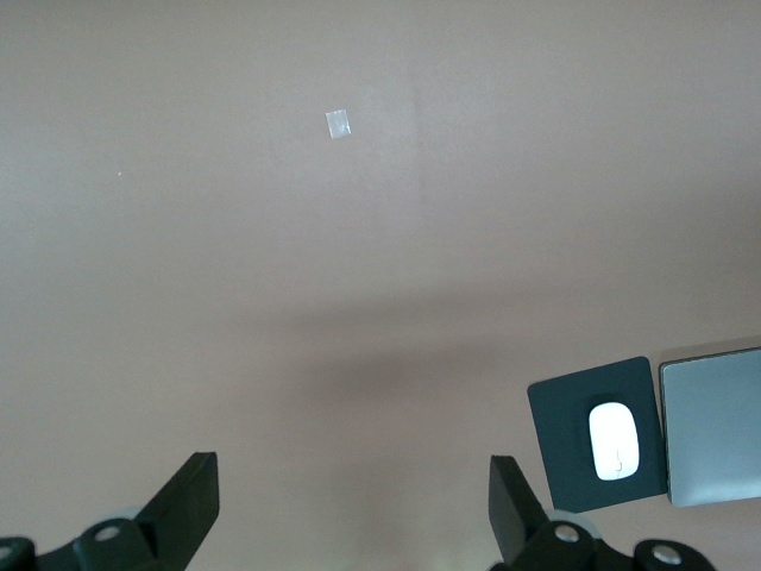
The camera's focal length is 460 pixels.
Q: Determine the physical width of the white mouse at column 615, row 441. Reply in plain English.
A: The physical width of the white mouse at column 615, row 441 comes out to 6.1 cm.
Q: How far off is the white mouse at column 615, row 441 from the shut silver laptop at column 714, row 424? Reply in plain English.
A: The 3D distance between the shut silver laptop at column 714, row 424 and the white mouse at column 615, row 441 comes to 13.5 cm.
